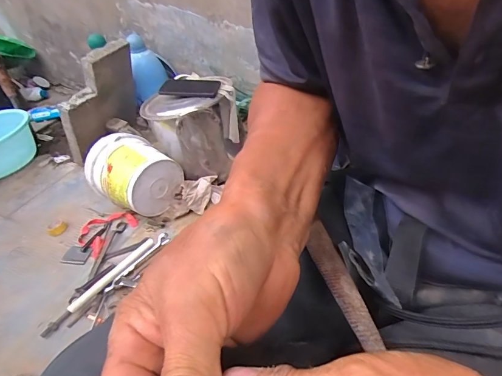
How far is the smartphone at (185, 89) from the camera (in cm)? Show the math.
Opposite edges: (161, 86), (219, 90)
Actual size parallel to the image plane ≈ 16.7 cm
Size in pixels = √((219 - 161)² + (90 - 86)²) = 58 px
Focal length ≈ 350 px
Distance from the camera = focal length · actual size / size in pixels = 350 · 16.7 / 58 = 100.8 cm
